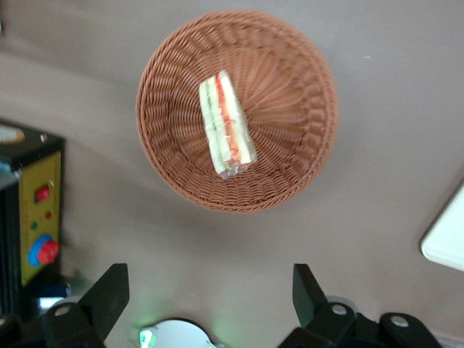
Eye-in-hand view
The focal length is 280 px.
I need the width of the sandwich. Tell me briefly.
I'd put it at 5.7 cm.
How far is the sandwich from me, looking through this camera? Tell me briefly.
I'd say 37.2 cm.
